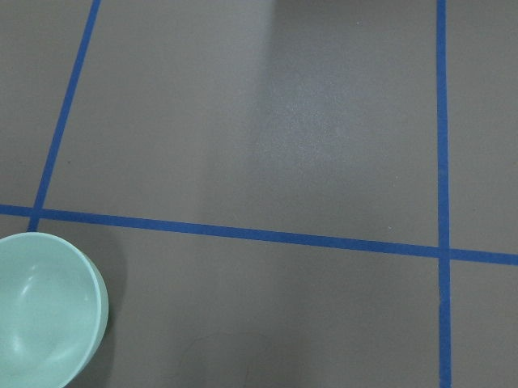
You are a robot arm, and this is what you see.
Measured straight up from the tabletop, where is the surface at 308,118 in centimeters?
Approximately 0.0 cm
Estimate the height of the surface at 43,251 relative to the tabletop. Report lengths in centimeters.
Approximately 3.4 cm
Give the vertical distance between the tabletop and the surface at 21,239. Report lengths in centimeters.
Approximately 5.1 cm
